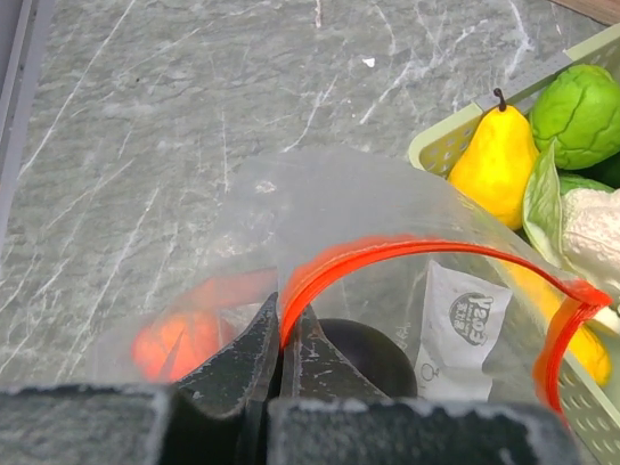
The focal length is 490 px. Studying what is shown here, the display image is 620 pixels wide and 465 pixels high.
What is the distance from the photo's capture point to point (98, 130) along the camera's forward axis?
0.45 metres

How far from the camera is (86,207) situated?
0.42 meters

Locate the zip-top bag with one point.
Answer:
(343, 198)

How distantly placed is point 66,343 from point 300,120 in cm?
26.6

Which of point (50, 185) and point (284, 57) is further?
point (284, 57)

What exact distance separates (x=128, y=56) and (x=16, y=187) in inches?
6.43

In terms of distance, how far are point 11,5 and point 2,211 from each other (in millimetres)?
272

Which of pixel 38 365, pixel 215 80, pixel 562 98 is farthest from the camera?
pixel 215 80

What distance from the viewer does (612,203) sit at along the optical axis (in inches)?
11.08

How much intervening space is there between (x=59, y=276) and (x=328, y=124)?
0.26 metres

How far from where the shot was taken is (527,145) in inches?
13.00

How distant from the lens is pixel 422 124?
1.416 ft

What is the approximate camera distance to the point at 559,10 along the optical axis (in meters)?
0.47

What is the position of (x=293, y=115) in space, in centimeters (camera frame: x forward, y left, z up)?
(44.4, 1.5, 10.4)

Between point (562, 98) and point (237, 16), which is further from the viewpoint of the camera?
point (237, 16)

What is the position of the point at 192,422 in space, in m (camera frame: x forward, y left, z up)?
(0.039, 0.010, -0.015)

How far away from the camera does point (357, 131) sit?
17.06 inches

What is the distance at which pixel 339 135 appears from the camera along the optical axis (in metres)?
0.43

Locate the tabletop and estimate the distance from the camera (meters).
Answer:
[173, 97], 0.461 meters
